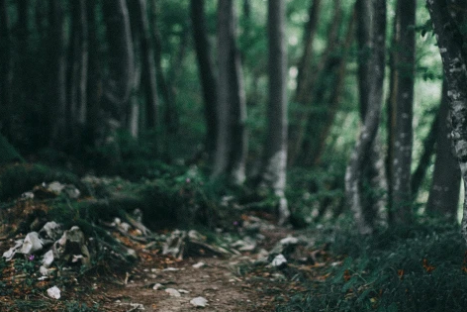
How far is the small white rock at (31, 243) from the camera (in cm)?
495.3
